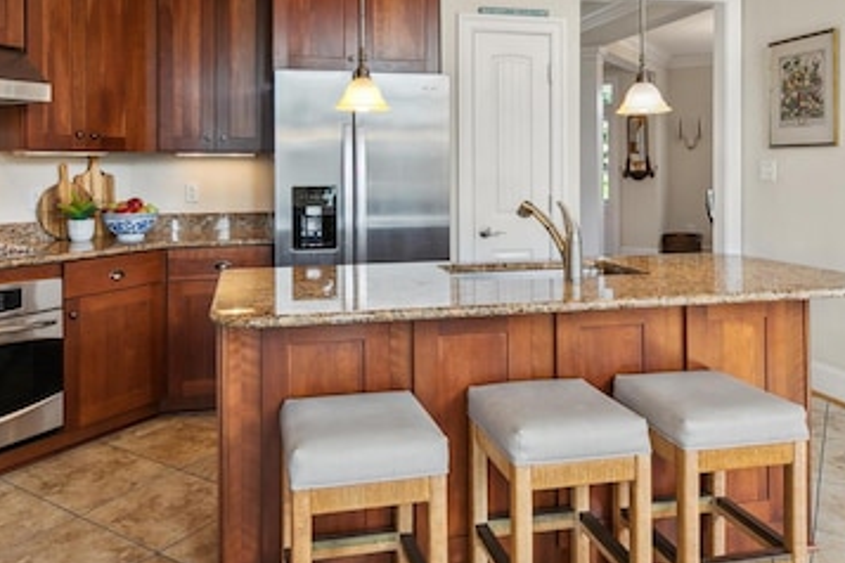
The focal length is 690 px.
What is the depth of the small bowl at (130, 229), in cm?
356.4
